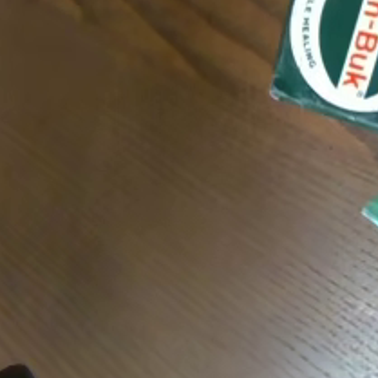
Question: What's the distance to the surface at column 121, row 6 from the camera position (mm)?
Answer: Looks like 278 millimetres.

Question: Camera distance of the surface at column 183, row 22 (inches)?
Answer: Approximately 10.0 inches.

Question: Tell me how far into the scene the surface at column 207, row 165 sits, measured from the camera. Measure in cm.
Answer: About 25.0 centimetres from the camera.

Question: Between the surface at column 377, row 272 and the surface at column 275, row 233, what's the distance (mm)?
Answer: My estimate is 44 millimetres.

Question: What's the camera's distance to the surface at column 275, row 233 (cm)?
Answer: Approximately 22.9 centimetres.

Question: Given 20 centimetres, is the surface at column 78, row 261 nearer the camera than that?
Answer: no

